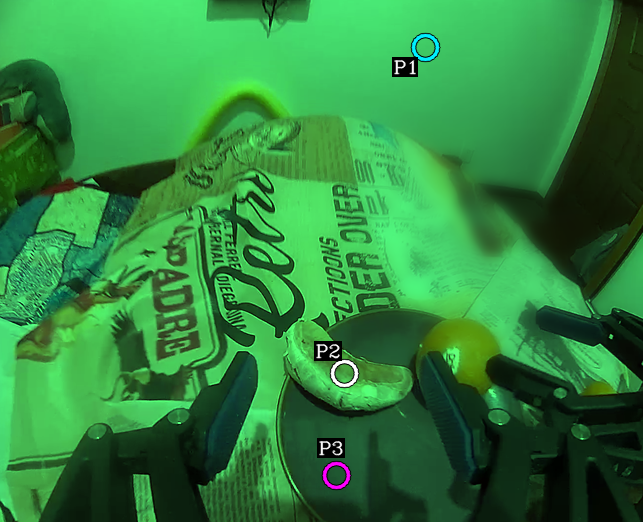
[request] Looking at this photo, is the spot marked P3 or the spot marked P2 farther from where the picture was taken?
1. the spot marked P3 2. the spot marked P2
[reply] 2
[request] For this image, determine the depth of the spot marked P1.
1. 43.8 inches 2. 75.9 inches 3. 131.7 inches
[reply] 1
